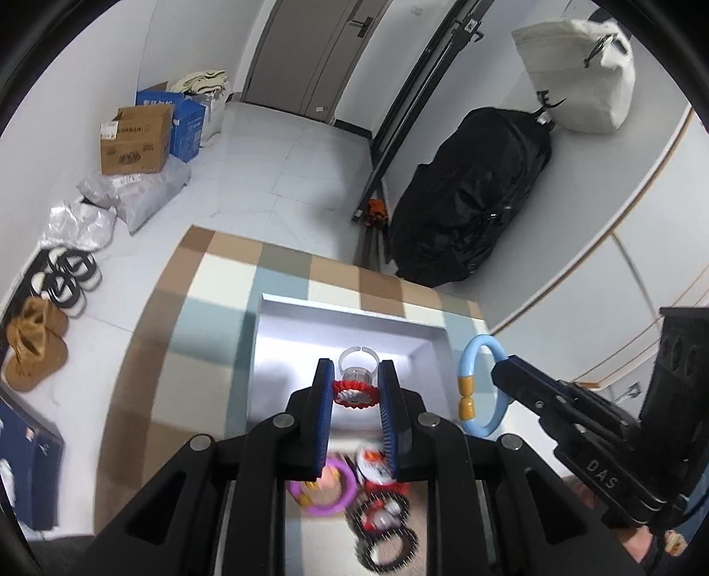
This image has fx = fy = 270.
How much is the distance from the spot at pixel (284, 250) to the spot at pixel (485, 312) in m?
0.42 meters
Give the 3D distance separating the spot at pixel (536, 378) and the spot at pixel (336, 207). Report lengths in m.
1.21 meters
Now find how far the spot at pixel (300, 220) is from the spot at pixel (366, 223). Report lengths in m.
0.29 meters
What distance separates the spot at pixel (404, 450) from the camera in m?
0.07 meters
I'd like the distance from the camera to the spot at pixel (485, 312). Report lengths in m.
0.53 meters
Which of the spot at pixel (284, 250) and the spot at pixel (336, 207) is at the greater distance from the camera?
The spot at pixel (336, 207)
